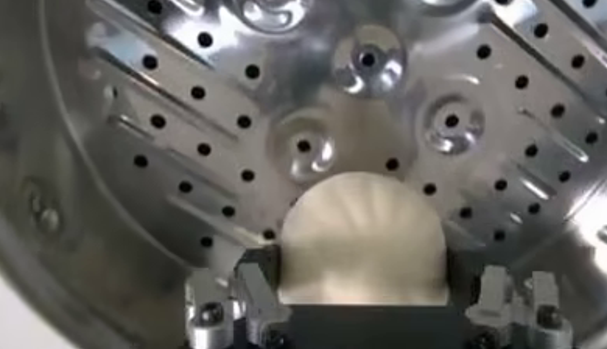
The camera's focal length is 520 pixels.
**Question:** What is the distance between the camera and the tray at 364,50?
(A) 22.6 centimeters
(B) 39.6 centimeters
(C) 12.9 centimeters
(D) 7.4 centimeters
**Answer:** A

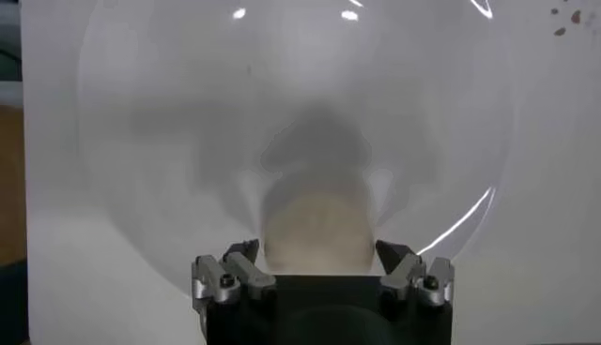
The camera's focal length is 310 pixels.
**Question:** What is the distance between the camera and the baozi at 317,220?
(A) 18.1 centimeters
(B) 25.4 centimeters
**Answer:** B

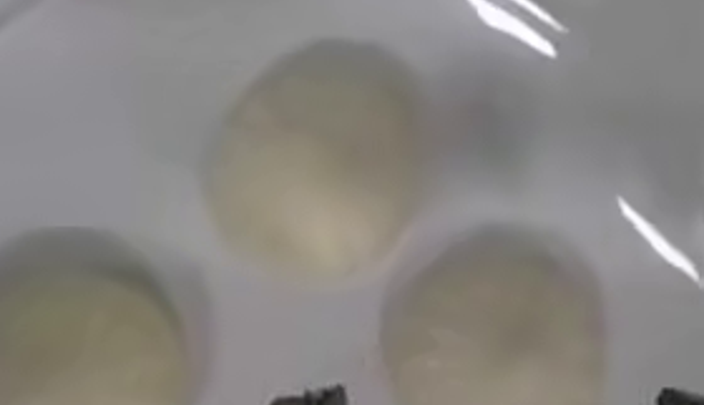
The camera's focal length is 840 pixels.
**Question:** What is the distance between the camera and the spot at pixel 672,154?
(A) 77.4 centimeters
(B) 34.0 centimeters
(C) 116.9 centimeters
(D) 51.3 centimeters
**Answer:** B

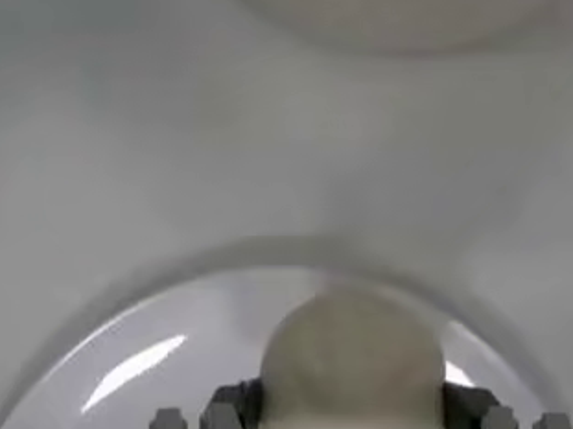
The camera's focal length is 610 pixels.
**Question:** What is the distance between the camera and the baozi at 349,354?
(A) 8.9 centimeters
(B) 22.3 centimeters
(C) 14.1 centimeters
**Answer:** B

